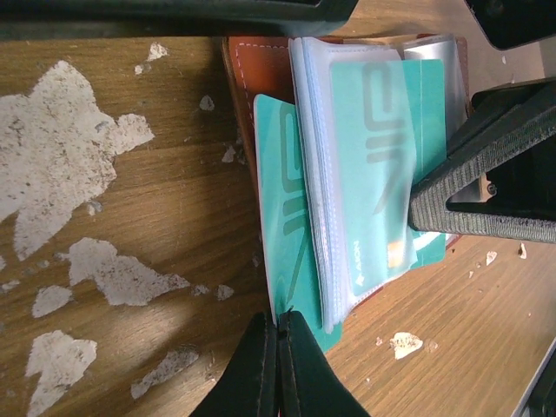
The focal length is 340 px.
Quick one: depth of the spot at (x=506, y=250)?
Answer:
25 cm from the camera.
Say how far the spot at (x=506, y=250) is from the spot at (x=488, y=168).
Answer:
Straight line: 16 cm.
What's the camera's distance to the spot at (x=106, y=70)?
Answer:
About 8 cm.
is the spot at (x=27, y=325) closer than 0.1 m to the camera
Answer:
Yes.
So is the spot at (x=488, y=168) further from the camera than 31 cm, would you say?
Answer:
No.
